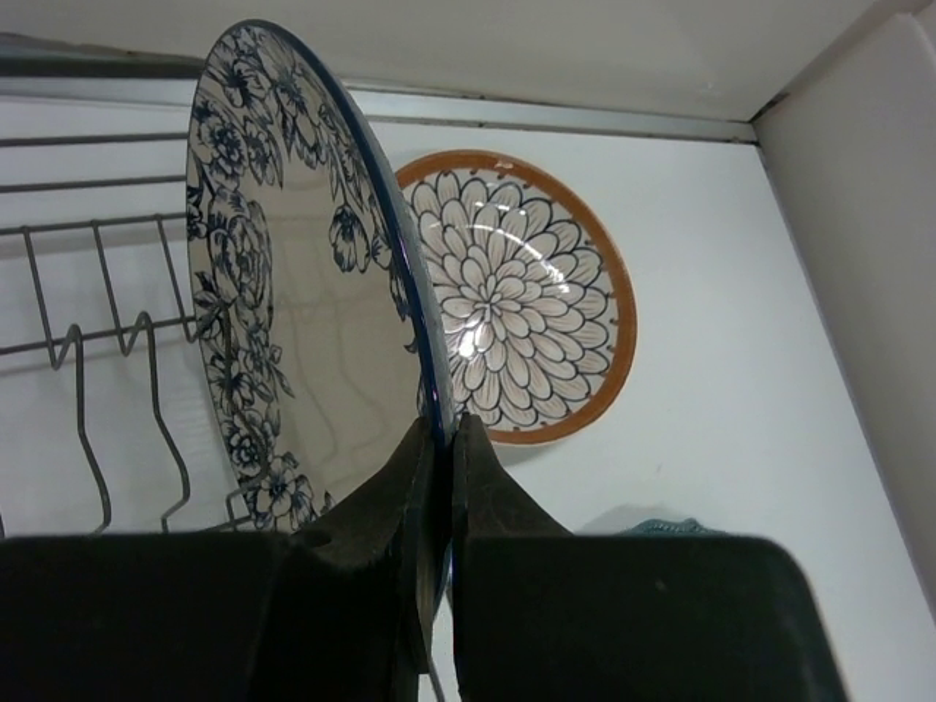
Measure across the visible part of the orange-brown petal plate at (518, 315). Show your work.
True size ≈ 19.9 cm
Opposite edges: (495, 154), (566, 435)
Size in pixels = √((566 − 495)² + (435 − 154)²) = 290 px
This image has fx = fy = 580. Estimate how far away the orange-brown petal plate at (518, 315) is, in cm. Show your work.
Depth = focal length × true size / size in pixels = 580 × 19.9 / 290 = 39.8 cm
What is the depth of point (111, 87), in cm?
34.3
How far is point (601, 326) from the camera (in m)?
0.41
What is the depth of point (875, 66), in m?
0.54
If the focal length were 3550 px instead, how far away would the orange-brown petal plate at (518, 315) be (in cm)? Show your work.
Depth = focal length × true size / size in pixels = 3550 × 19.9 / 290 = 243.6 cm
